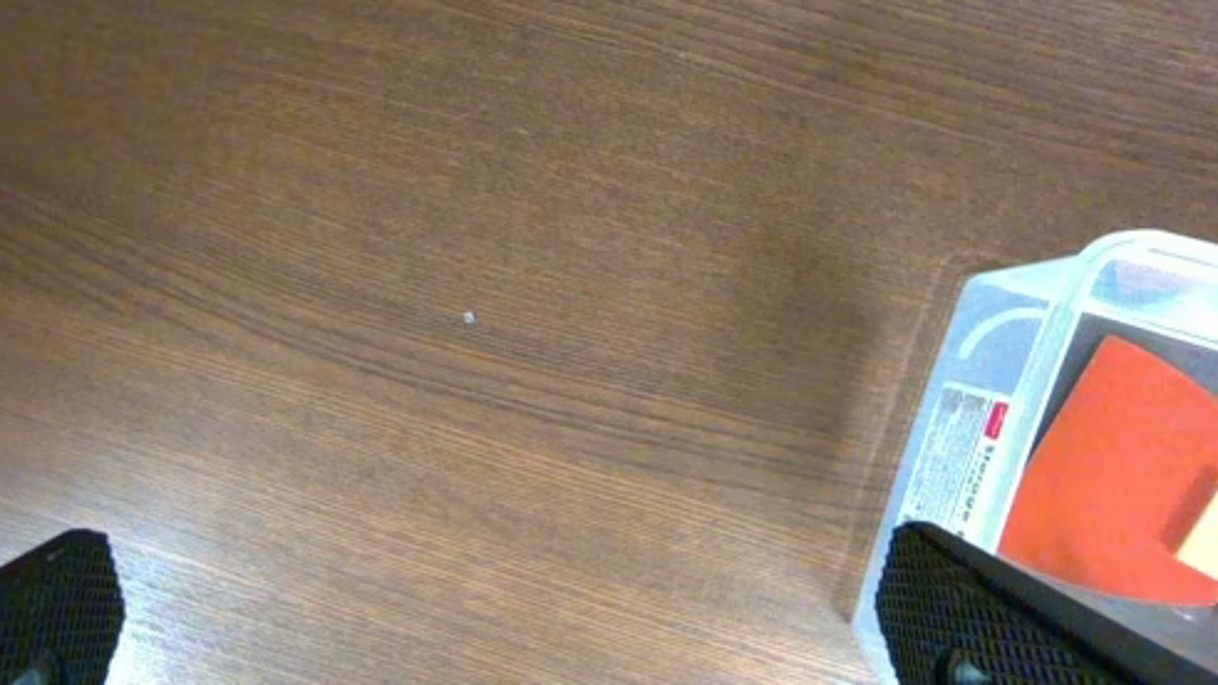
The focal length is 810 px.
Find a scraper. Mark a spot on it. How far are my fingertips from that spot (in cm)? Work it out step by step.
Where the fingertips would meet: at (498, 570), depth ≈ 9.5 cm
Scraper: at (1127, 457), depth ≈ 30.6 cm
Ahead = object depth - fingertip depth = 30.6 - 9.5 = 21.1 cm
Right of the fingertips ≈ 23.9 cm
Down from the fingertips ≈ 3.3 cm
Straight-line distance = √(ahead² + right² + down²) = √(21.1² + 23.9² + 3.3²) = 32.1 cm
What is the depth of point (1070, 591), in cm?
31.4
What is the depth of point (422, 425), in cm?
35.7
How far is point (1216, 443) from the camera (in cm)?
29.8
